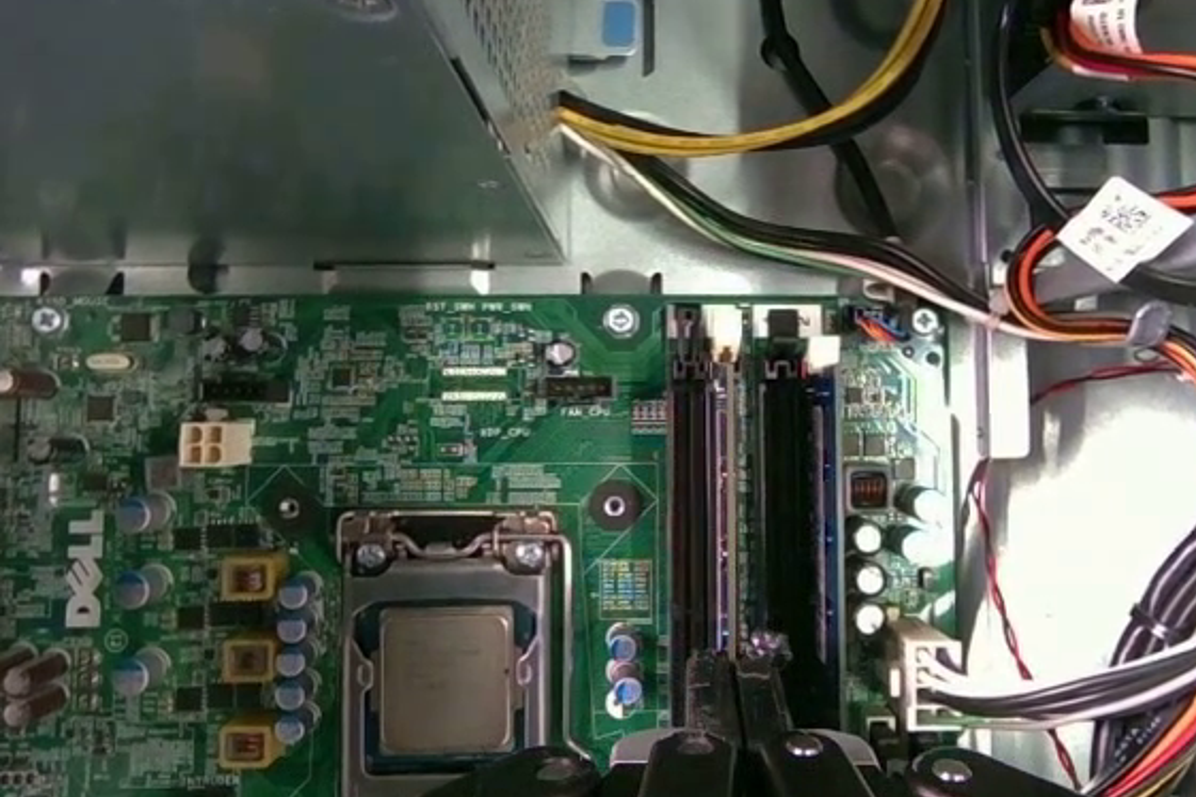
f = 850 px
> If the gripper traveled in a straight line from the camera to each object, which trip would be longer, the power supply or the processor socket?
the processor socket
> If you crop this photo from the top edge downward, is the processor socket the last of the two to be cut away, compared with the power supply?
yes
